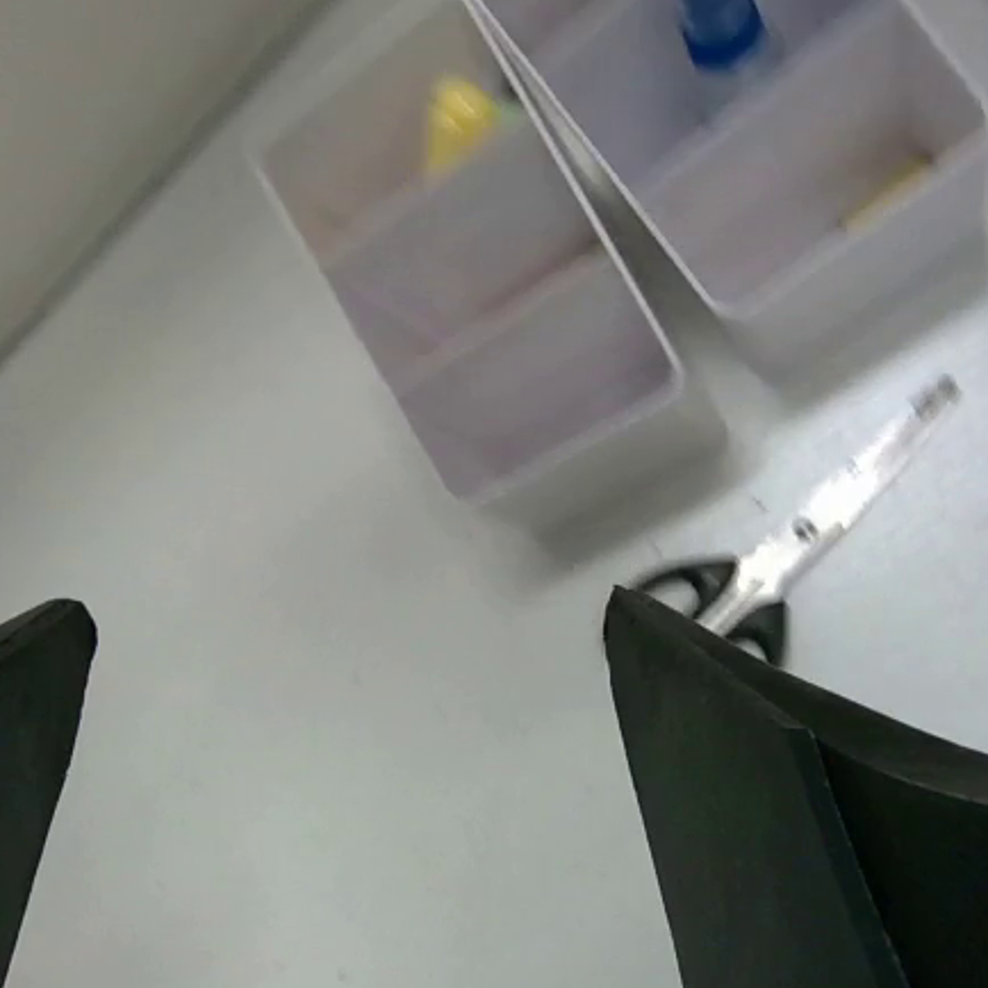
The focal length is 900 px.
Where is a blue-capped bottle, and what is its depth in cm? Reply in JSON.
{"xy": [713, 7], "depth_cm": 26.3}
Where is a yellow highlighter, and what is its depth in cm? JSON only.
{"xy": [458, 119], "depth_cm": 30.4}
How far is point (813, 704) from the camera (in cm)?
9.4
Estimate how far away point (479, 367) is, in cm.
33.1
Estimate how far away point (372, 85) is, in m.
0.326
